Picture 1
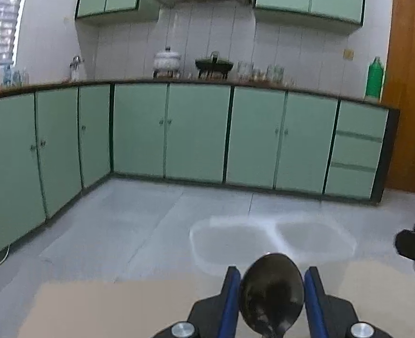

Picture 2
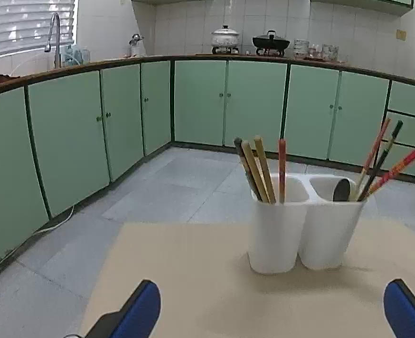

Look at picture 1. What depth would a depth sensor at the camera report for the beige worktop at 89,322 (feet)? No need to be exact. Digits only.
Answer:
1
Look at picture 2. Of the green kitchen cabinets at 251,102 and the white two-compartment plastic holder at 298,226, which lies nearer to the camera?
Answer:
white two-compartment plastic holder
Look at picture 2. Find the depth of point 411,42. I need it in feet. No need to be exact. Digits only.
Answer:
6
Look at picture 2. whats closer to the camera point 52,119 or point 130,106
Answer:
point 52,119
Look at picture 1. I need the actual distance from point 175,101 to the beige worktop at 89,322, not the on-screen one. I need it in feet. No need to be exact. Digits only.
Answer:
6
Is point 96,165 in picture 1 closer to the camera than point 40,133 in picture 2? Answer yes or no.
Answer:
no
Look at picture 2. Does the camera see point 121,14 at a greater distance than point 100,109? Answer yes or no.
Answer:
yes
